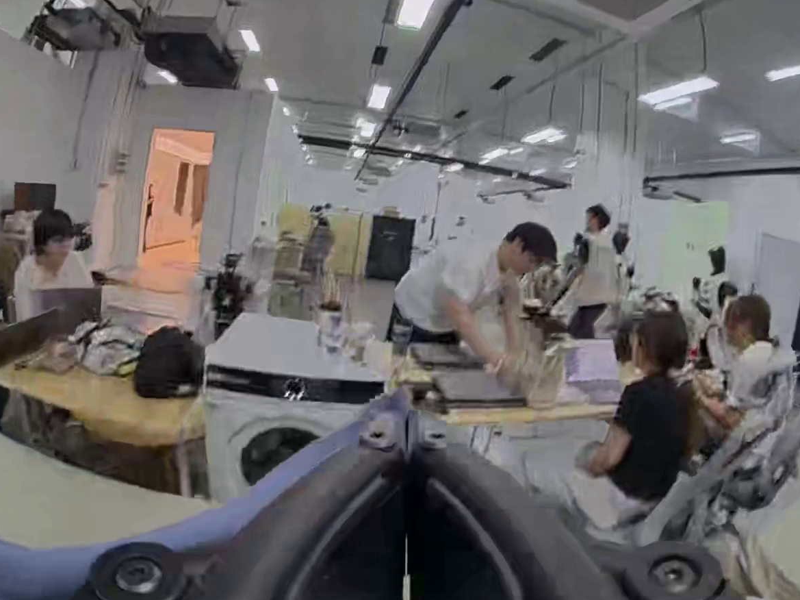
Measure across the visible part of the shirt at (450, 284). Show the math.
Actual size ~ 55.4 cm
Opposite edges: (404, 317), (496, 254)
Size in pixels = sqrt((496 - 404)**2 + (317 - 254)**2) = 112 px
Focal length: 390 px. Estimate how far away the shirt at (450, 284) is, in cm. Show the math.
Depth = focal length * actual size / size in pixels = 390 * 55.4 / 112 = 192.9 cm
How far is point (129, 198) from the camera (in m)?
5.072
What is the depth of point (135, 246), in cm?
514.1
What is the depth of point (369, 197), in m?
8.193
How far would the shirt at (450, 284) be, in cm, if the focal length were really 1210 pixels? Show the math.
Depth = focal length * actual size / size in pixels = 1210 * 55.4 / 112 = 598.5 cm
